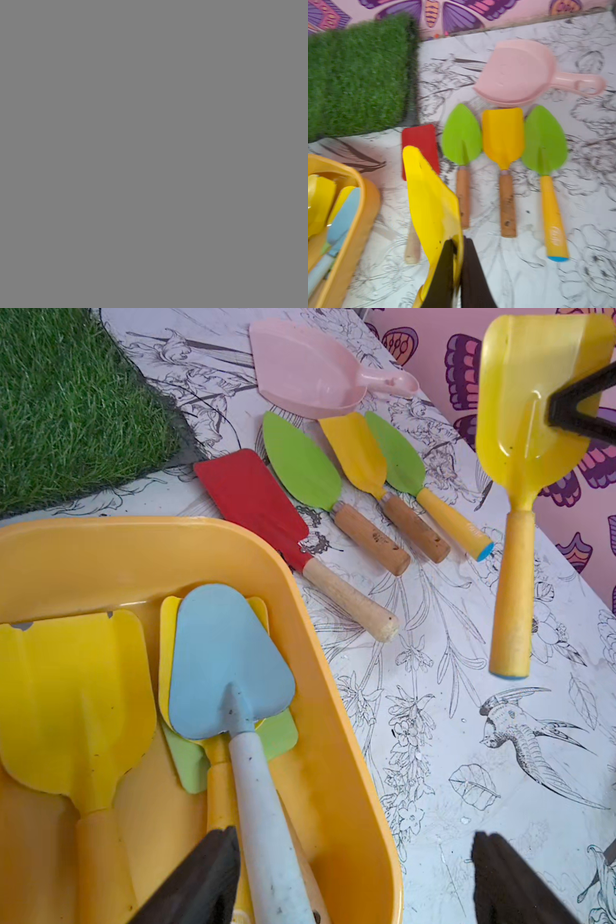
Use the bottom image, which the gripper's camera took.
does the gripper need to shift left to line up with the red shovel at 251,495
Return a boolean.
true
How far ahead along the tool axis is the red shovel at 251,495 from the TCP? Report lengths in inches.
The red shovel at 251,495: 10.7 inches.
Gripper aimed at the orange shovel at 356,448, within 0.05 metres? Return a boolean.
false
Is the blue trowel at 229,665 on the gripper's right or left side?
I'd say left.
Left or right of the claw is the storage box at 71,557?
Looks like left.
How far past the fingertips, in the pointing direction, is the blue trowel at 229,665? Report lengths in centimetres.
14.2 centimetres along the approach axis.
